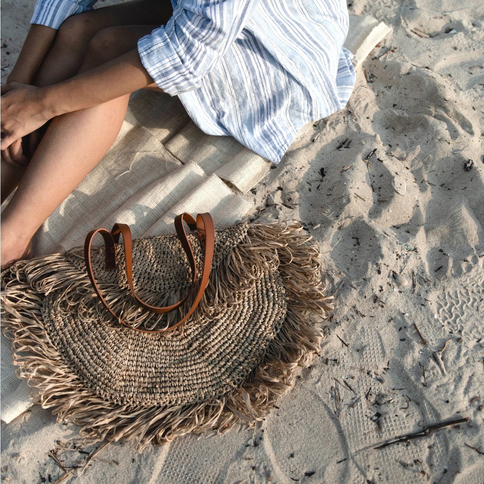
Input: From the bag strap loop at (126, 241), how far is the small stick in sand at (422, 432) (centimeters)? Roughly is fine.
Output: 51
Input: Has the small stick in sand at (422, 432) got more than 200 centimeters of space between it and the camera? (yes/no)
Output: No.
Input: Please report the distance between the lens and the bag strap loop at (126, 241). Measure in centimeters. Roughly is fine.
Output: 98
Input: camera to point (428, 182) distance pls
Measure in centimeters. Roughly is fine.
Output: 116
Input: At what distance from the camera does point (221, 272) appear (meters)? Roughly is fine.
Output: 1.01
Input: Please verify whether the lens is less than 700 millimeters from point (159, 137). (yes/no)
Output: No.
